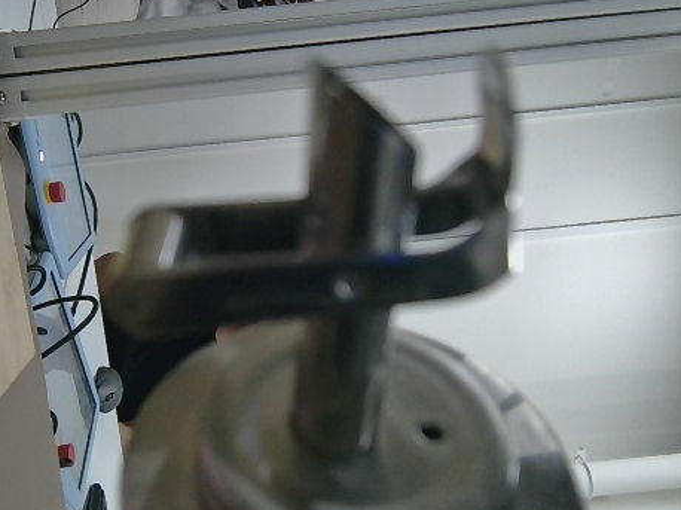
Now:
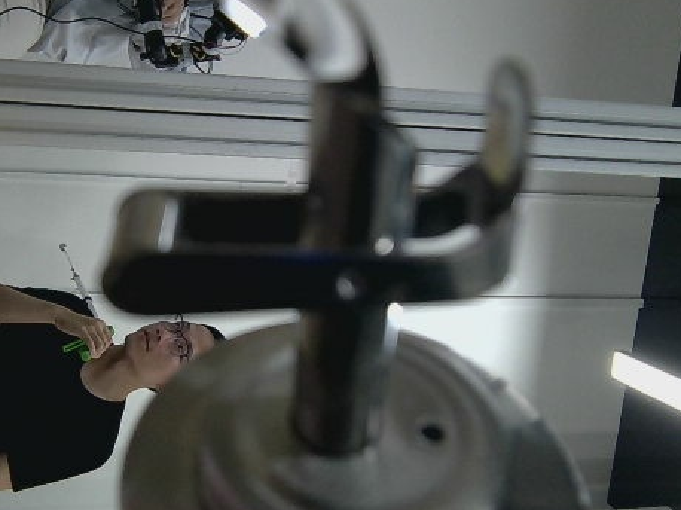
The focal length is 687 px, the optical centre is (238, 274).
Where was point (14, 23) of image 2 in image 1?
[109, 0]
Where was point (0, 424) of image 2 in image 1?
[146, 389]
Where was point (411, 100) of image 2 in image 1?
out of view
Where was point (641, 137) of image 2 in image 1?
out of view
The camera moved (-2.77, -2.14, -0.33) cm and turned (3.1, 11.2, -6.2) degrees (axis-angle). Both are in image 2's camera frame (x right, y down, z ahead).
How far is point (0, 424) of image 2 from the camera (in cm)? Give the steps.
Same point in image 1: (146, 389)
Lens distortion: small
Corrected for the turn = (146, 389) rotated by (-3.1, -11.2, 6.2) degrees = (-13, 415)
Parallax in x = -13 − 0 = -13 px
Pixels from centre = -13 − 238 = -251 px
Depth = (focal length × move right − pixels from centre × move ahead) ÷ parallax = (687 × (-2.77) − (-251) × (-0.33)) ÷ (-13) = (-1902.99 − 82.83) ÷ (-13) = -1985.82 ÷ (-13) = 152.8 cm
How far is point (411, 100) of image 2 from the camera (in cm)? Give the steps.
Same point in image 1: out of view, so can't triangulate
Estimated depth ≈ 57.2 cm
